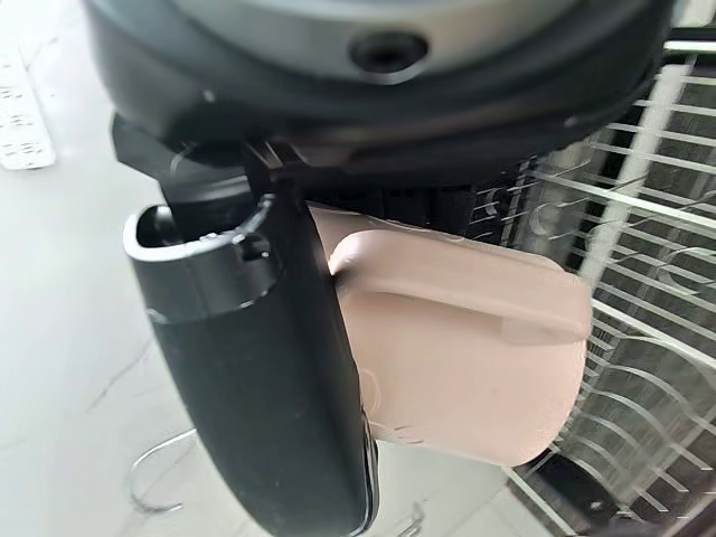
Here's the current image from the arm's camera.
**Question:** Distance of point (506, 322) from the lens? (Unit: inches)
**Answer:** Approx. 4.0 in

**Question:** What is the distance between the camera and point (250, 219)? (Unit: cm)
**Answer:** Approx. 6.3 cm

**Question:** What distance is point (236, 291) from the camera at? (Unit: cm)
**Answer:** Approx. 6.2 cm

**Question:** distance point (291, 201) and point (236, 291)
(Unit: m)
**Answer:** Approx. 0.020 m

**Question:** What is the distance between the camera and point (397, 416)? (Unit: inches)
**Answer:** Approx. 4.4 in

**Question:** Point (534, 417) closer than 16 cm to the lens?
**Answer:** Yep

